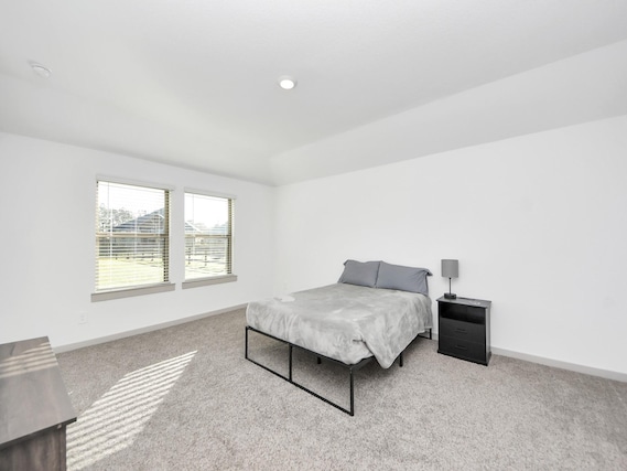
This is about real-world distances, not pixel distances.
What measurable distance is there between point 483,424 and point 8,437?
101 inches

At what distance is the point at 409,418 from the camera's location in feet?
6.72

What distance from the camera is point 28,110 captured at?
270 centimetres

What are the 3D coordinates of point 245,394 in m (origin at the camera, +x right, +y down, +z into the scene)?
(-0.59, 1.36, 2.34)

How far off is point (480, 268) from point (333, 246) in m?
2.26

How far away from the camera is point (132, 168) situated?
12.4 feet

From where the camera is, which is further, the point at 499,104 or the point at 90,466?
the point at 499,104

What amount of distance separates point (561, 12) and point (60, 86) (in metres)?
4.06

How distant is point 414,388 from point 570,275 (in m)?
2.00

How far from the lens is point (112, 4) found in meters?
1.66

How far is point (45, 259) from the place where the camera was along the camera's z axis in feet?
10.1

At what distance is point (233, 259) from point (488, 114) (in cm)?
436

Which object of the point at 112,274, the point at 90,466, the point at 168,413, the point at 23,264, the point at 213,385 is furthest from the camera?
the point at 112,274

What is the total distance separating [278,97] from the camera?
2.76 m

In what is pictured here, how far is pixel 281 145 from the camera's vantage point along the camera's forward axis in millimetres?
4159

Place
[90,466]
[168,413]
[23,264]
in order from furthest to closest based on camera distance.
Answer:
[23,264], [168,413], [90,466]

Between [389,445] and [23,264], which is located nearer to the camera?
[389,445]

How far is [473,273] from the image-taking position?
3.38m

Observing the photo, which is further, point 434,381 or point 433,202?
point 433,202

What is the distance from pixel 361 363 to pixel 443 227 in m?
2.23

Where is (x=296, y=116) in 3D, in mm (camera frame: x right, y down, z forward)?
(-197, -1389, 3186)

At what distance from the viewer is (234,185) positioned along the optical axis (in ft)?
16.6

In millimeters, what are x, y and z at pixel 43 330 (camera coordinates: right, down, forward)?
(-3062, 1074, 3039)
